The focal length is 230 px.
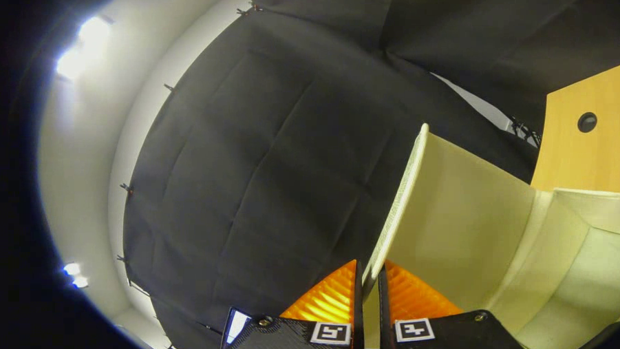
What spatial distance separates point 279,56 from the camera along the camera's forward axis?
2.735 ft

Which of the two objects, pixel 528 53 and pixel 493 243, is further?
pixel 528 53

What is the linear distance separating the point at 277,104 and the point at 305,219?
48.4 centimetres

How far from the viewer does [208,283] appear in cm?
82.8

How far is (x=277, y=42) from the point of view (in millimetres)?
844

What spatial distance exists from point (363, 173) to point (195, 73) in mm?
975

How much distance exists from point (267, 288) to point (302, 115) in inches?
30.01

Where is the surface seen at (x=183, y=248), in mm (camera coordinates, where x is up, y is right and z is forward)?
(-365, -599, 858)

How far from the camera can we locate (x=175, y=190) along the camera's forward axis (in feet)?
2.868

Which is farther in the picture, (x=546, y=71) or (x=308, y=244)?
(x=308, y=244)

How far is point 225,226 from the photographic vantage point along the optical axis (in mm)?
822

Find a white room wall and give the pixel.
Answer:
(78, 150)

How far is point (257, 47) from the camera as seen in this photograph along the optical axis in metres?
0.858

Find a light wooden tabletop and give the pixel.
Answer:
[591,150]

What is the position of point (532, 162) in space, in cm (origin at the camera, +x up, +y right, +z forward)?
(6.1, 91.8, 60.2)

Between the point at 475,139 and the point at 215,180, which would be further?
the point at 215,180

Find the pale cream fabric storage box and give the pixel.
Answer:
(581, 260)

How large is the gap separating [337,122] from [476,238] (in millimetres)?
683

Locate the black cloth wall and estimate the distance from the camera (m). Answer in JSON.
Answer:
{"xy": [278, 157], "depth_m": 0.795}

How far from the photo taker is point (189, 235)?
0.853m

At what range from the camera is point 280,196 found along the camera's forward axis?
782mm
